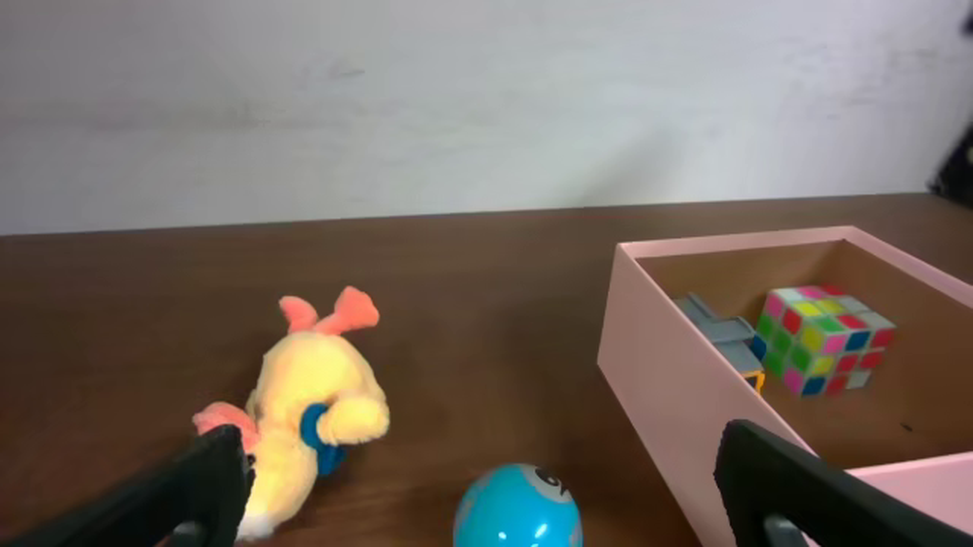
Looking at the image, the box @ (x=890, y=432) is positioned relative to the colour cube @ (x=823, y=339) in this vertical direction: down.
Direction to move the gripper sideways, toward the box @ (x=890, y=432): right.
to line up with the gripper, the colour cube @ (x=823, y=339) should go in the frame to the left.
